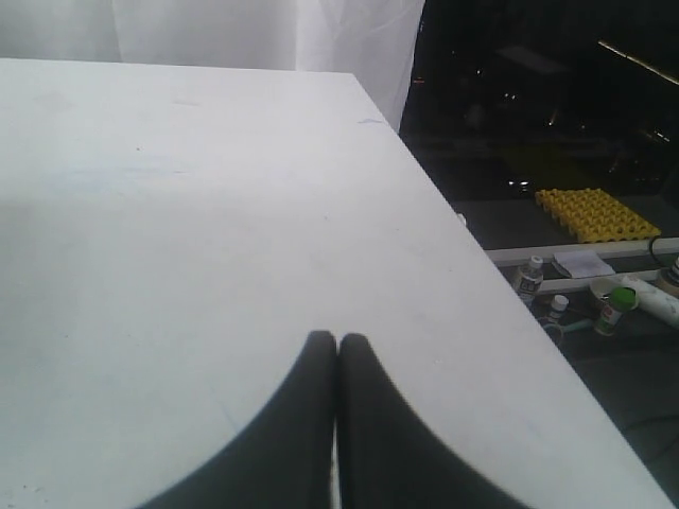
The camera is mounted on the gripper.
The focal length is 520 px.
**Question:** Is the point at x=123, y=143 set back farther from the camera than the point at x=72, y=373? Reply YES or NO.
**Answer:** YES

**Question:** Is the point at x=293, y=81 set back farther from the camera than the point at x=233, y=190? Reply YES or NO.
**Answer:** YES

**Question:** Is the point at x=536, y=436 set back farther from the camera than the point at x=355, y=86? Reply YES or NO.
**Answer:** NO

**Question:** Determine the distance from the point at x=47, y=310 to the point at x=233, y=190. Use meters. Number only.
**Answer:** 0.187

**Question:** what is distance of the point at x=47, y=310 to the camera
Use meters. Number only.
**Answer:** 0.331

